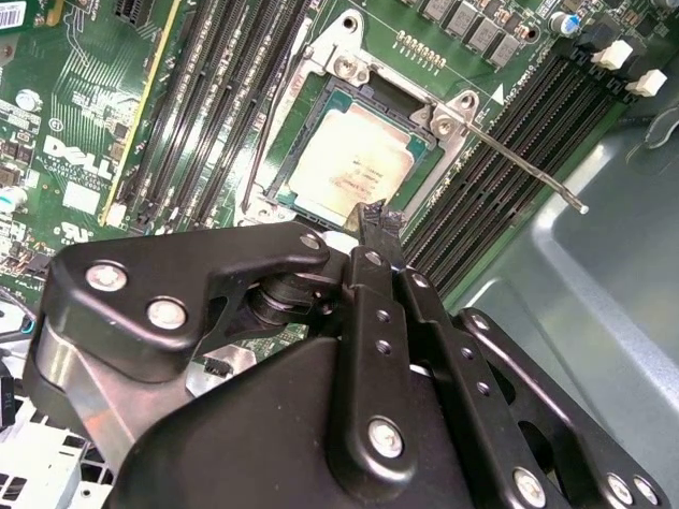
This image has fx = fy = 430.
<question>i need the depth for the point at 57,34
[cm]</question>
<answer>14.7 centimeters</answer>
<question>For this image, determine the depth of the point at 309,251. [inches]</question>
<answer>4.4 inches</answer>
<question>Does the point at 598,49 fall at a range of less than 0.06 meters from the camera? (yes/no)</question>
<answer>no</answer>
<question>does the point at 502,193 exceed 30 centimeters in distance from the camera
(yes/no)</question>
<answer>no</answer>
